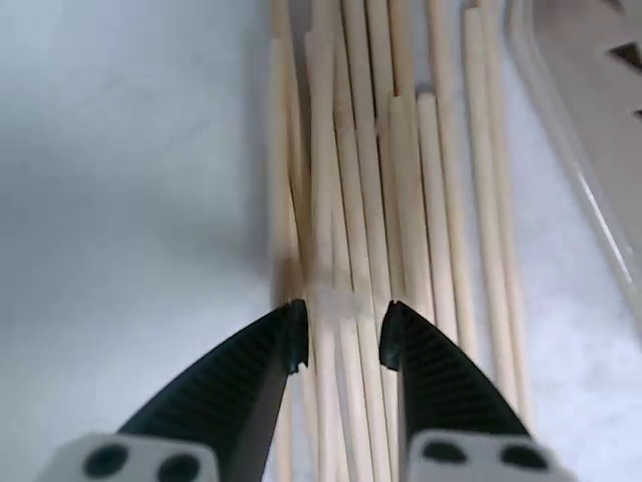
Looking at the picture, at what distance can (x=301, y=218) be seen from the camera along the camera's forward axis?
128mm

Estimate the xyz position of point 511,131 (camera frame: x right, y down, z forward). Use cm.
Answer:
(5.1, -3.2, 13.0)

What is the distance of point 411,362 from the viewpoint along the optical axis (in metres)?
0.10

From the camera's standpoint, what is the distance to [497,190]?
0.13m

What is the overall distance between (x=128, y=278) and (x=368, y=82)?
8.4 cm

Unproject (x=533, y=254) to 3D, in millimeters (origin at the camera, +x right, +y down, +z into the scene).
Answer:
(61, 4, 138)

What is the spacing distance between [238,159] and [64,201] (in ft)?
0.15

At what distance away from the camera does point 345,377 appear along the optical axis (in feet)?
0.46

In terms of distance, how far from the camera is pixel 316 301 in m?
0.13

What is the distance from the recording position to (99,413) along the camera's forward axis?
131 mm

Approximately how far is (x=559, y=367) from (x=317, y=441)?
0.08 metres

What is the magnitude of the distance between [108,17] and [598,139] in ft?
0.42

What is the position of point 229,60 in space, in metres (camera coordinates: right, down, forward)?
(-0.026, -0.047, 0.117)

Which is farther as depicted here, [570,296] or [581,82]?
[570,296]

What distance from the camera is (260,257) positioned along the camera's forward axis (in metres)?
0.13

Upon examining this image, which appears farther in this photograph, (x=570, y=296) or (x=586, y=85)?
(x=570, y=296)

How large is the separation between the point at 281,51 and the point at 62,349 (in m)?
0.10

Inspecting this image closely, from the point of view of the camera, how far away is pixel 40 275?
0.12m

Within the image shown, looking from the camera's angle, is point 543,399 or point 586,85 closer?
point 586,85

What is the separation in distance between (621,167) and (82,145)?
13.8 cm

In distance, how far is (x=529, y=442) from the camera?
0.255 ft
